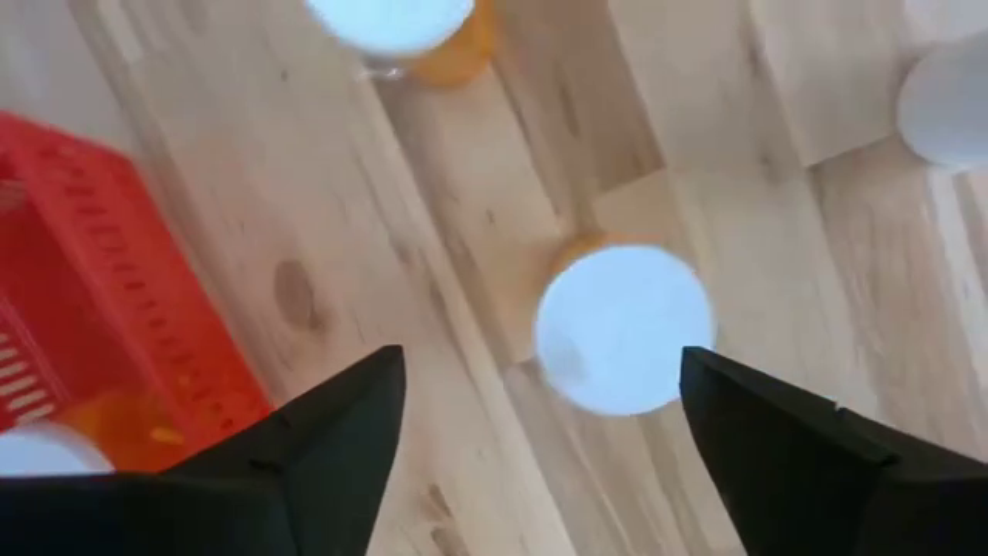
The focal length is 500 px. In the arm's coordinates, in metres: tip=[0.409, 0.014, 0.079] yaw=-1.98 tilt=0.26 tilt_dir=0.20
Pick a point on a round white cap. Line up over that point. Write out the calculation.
Round white cap: at (625, 311)
Where the gripper would land: (552, 344)
Error right in the image ≈ 0.018 m
Error up in the image ≈ 0.009 m
Image right, in the arm's axes = (cos(yaw), sin(yaw)) = (cos(-1.98), sin(-1.98)) = (-0.398, -0.917)
Image up, in the arm's axes = (-sin(yaw), cos(yaw)) = (0.917, -0.398)
Move = error right × image right + error up × image up = 0.018 × (-0.398, -0.917) + 0.009 × (0.917, -0.398) = (0.001, -0.020) m
Goal = tip + move = (0.409, 0.014) + (0.001, -0.020) = (0.410, -0.006) m
Length of the move = √(0.001² + (-0.020)²) = 0.02002 m
Lined up before moving (within 0.02 m)? 0.02002 ≥ 0.02, so no
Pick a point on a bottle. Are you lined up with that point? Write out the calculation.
Bottle: at (426, 39)
Where the gripper would land: (552, 344)
Error right in the image ≈ -0.031 m
Error up in the image ≈ 0.074 m
Image right, in the arm's axes = (cos(yaw), sin(yaw)) = (cos(-1.98), sin(-1.98)) = (-0.398, -0.917)
Image up, in the arm's axes = (-sin(yaw), cos(yaw)) = (0.917, -0.398)
Move = error right × image right + error up × image up = -0.031 × (-0.398, -0.917) + 0.074 × (0.917, -0.398) = (0.080, -0.001) m
Goal = tip + move = (0.409, 0.014) + (0.080, -0.001) = (0.489, 0.013) m
Length of the move = √(0.080² + (-0.001)²) = 0.080 m
Lined up (within 0.02 m)? 0.080 ≥ 0.02, so no
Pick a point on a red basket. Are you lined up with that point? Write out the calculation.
Red basket: at (73, 295)
Where the gripper would land: (552, 344)
Error right in the image ≈ -0.206 m
Error up in the image ≈ -0.003 m
Image right, in the arm's axes = (cos(yaw), sin(yaw)) = (cos(-1.98), sin(-1.98)) = (-0.398, -0.917)
Image up, in the arm's axes = (-sin(yaw), cos(yaw)) = (0.917, -0.398)
Move = error right × image right + error up × image up = -0.206 × (-0.398, -0.917) + (-0.003) × (0.917, -0.398) = (0.079, 0.190) m
Goal = tip + move = (0.409, 0.014) + (0.079, 0.190) = (0.488, 0.204) m
Length of the move = √(0.079² + 0.190²) = 0.206 m
Lined up (within 0.02 m)? 0.206 ≥ 0.02, so no
